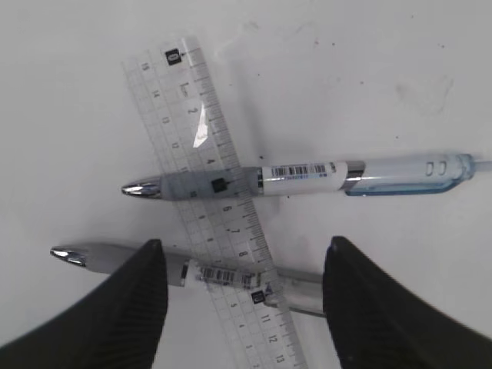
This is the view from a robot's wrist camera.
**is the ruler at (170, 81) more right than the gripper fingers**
No.

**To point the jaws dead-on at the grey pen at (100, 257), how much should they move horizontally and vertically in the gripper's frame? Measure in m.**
0.058 m left and 0.023 m down.

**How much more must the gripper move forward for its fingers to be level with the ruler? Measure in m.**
0.041 m.

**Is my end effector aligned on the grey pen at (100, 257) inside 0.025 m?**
No.

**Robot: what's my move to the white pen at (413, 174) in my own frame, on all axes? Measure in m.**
0.068 m right, 0.009 m up and 0.035 m forward.

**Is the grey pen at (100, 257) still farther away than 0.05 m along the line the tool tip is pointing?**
No.

